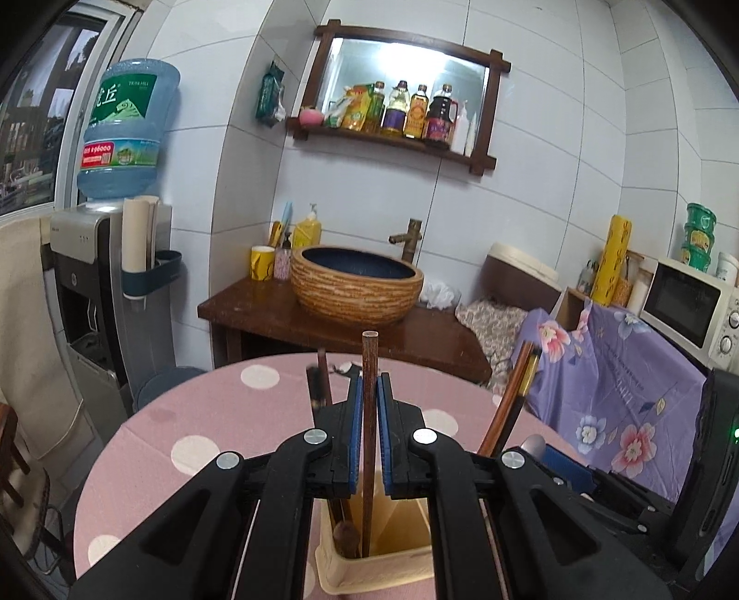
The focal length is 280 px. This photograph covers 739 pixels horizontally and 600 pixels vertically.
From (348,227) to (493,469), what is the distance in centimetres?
101.6

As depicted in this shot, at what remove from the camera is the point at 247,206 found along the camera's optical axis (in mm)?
804

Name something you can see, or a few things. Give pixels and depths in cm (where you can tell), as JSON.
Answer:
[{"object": "basin", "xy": [356, 286], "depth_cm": 64.0}, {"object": "brown wooden chopstick", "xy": [368, 416]}, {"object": "water dispenser", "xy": [93, 277]}, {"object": "purple floral cover", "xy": [614, 383]}, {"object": "beige utensil holder", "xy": [384, 559]}]

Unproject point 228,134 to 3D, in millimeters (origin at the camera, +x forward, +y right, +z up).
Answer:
(565, -368, 455)

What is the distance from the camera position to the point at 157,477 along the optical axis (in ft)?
0.730

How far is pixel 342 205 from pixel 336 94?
45.0cm

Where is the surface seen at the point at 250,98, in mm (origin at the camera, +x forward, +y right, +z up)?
(575, -334, 592)

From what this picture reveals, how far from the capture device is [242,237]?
32.68 inches

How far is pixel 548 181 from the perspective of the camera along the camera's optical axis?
87.7cm

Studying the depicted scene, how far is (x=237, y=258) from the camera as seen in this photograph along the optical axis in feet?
2.721

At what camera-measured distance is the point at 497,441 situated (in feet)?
0.632

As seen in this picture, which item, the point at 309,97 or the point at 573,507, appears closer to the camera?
the point at 573,507

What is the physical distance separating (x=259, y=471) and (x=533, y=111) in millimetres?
1288

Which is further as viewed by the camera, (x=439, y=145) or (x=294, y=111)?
(x=294, y=111)

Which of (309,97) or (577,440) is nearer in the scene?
(577,440)

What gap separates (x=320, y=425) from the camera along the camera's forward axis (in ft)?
0.293

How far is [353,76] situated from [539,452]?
1.179 m

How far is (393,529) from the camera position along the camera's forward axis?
18.9 cm
